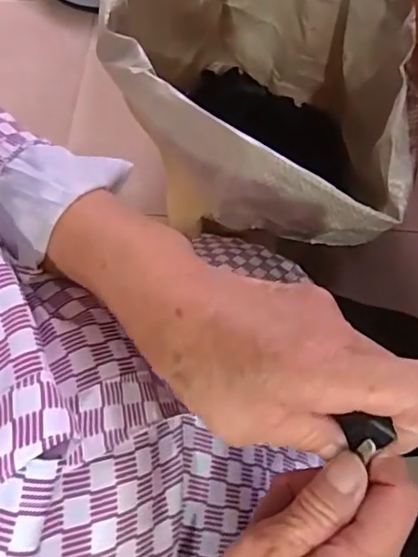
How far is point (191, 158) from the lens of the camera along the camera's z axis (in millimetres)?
463

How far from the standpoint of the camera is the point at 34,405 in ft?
0.69

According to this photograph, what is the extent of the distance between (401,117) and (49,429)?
0.36 metres

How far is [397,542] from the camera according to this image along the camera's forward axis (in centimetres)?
22.7

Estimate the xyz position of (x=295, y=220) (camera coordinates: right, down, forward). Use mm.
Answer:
(74, -53, 441)

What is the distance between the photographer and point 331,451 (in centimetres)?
25.0

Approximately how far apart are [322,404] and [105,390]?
9.7cm

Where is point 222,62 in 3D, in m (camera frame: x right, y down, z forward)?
(0.024, -0.370, 0.832)

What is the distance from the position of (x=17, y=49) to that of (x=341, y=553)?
1226 millimetres

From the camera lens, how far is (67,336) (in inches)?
10.25

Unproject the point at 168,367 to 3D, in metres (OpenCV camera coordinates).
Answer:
(-0.016, 0.034, 0.233)

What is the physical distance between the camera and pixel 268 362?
21.9 centimetres

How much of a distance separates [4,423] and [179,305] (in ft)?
0.26

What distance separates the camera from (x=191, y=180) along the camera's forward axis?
1.583 feet

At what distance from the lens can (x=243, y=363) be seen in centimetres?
22.2

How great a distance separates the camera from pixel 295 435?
24.5 centimetres
